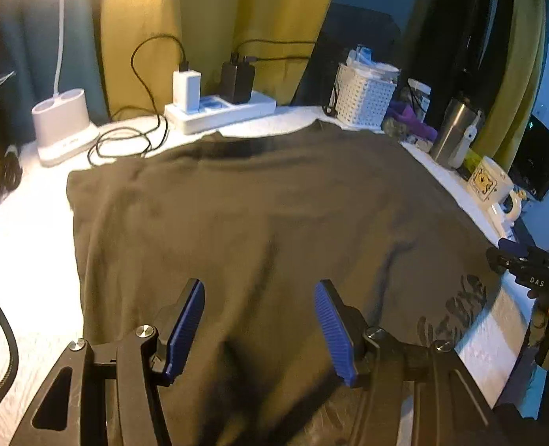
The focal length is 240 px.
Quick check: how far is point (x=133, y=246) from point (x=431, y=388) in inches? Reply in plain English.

Somewhere around 7.4 inches.

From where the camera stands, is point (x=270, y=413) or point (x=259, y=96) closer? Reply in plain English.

Going with point (x=270, y=413).

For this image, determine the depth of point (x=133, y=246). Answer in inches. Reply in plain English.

Approximately 6.1 inches.

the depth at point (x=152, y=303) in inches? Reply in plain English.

I'd estimate 5.2 inches.

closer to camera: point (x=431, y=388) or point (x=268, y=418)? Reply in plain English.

Point (x=431, y=388), I think.

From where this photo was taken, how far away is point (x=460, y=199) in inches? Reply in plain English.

Approximately 14.0 inches.

